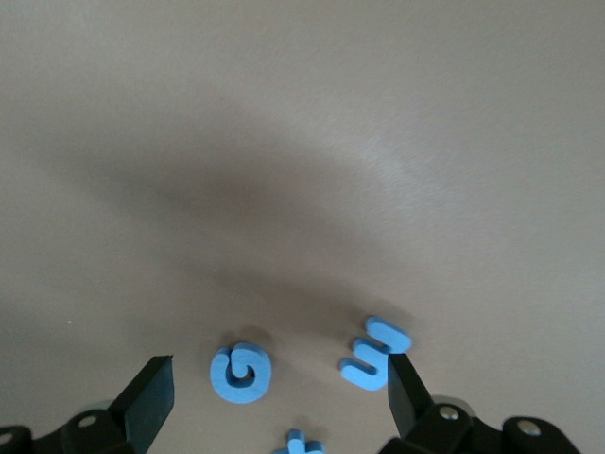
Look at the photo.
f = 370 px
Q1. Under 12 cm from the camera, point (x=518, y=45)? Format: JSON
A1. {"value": false}

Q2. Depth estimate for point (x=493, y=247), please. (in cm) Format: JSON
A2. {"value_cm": 18.6}

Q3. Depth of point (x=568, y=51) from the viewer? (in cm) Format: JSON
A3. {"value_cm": 17.0}

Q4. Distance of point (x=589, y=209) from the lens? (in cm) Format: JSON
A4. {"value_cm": 18.2}

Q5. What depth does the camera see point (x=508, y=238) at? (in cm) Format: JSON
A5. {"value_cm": 18.5}

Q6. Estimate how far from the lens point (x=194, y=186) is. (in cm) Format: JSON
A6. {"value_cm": 18.2}

